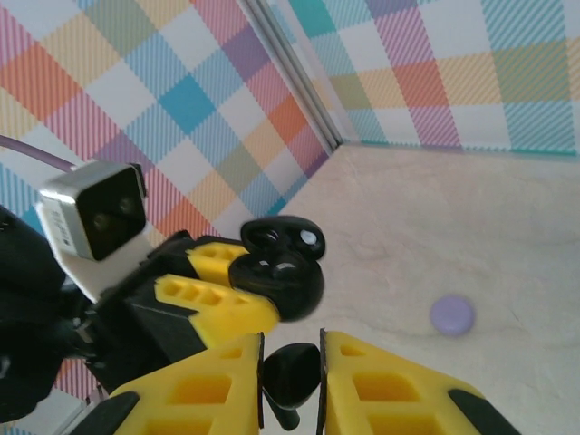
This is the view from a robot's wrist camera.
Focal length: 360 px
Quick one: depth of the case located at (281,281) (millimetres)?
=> The camera is 165 millimetres from the case located at (281,281).
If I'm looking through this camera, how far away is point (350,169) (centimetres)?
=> 78.5 centimetres or so.
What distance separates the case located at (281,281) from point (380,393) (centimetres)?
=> ~9.8 centimetres
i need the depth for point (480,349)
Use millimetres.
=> It's 397 millimetres away.
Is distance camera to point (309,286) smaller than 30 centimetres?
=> Yes
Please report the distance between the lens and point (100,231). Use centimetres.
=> Close to 17.7 centimetres.
